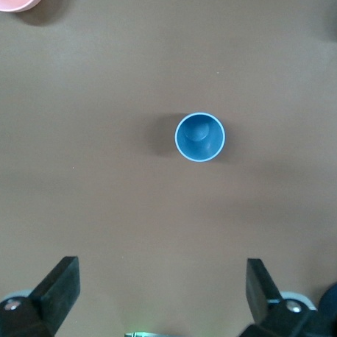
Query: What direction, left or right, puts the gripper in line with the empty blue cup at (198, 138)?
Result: right
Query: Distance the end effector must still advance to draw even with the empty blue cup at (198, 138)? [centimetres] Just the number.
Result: 39.8
